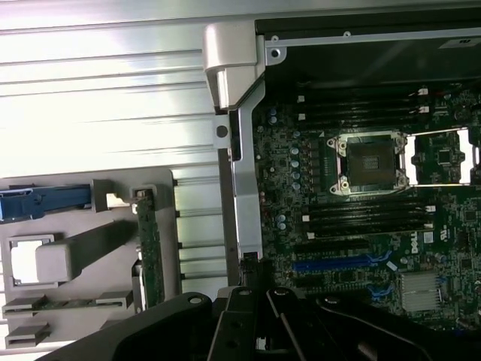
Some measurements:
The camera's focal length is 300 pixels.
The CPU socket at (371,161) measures 3.2 inches across.
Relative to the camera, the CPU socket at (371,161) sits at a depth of 13.9 inches.
